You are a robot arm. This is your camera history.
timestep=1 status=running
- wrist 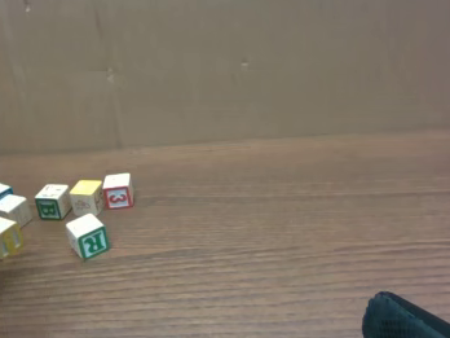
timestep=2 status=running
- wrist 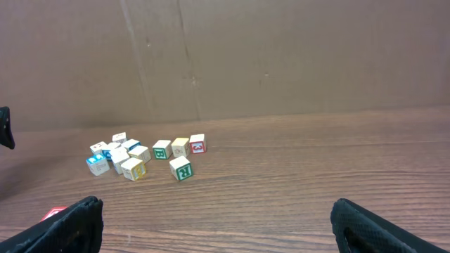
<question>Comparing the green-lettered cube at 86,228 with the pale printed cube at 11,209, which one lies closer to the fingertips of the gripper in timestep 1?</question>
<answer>the green-lettered cube</answer>
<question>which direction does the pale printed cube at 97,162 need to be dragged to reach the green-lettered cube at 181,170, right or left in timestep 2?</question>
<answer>right</answer>
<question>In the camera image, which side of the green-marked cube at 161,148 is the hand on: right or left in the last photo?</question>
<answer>right</answer>
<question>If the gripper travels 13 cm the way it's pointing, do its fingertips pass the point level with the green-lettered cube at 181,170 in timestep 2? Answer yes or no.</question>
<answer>no</answer>
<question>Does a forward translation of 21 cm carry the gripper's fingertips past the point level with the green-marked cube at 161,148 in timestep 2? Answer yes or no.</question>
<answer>no</answer>
